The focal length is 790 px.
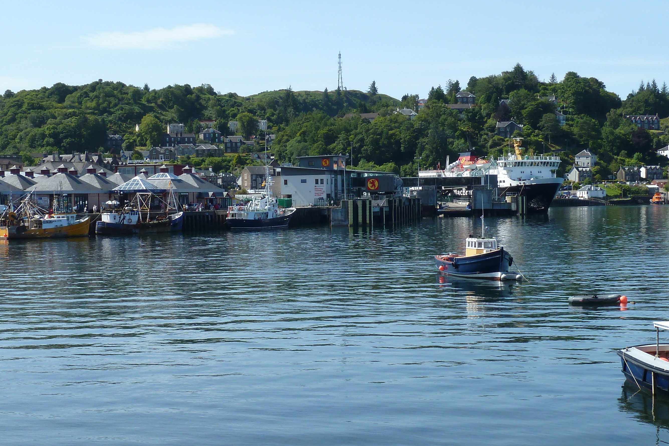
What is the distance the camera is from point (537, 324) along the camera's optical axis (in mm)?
36307

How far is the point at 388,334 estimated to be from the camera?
34.1m

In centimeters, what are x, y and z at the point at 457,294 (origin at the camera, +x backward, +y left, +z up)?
(-4674, -726, -427)

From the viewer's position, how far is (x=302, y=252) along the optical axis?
248 ft

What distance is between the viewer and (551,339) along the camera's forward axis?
32.6m

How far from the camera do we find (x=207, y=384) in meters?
25.5

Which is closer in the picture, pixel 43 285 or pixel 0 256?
pixel 43 285

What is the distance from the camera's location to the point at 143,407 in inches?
897

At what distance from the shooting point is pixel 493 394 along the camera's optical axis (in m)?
24.0

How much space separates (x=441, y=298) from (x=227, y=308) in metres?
12.3

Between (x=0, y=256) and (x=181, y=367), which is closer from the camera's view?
(x=181, y=367)

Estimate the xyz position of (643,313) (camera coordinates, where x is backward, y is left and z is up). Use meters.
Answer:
(-38.33, -15.00, -4.39)

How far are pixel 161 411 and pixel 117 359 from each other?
7.92 metres

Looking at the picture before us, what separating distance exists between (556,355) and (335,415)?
1125 cm

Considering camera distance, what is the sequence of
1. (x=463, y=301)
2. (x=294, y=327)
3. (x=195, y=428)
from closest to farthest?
(x=195, y=428) < (x=294, y=327) < (x=463, y=301)

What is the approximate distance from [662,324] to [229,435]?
13674mm

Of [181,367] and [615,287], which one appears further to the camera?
[615,287]

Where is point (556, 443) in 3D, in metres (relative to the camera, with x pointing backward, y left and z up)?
(-19.25, -5.45, -5.42)

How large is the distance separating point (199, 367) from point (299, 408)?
649 centimetres

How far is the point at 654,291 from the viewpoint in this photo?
151 ft

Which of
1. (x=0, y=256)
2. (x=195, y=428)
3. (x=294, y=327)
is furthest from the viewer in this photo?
(x=0, y=256)

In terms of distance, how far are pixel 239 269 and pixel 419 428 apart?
1647 inches

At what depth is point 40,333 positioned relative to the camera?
3491 cm
